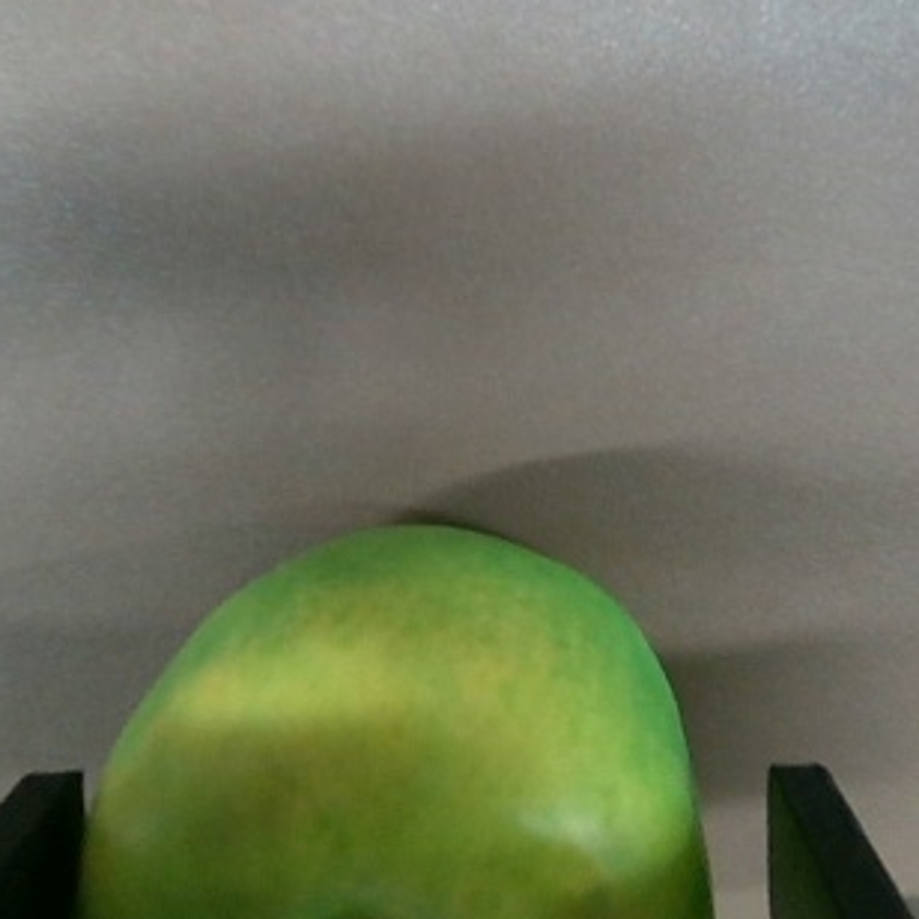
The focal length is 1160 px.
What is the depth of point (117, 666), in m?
0.19
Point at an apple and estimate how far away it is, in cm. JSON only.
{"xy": [395, 830], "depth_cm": 11.8}
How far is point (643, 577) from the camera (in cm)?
18.0
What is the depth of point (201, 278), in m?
0.17
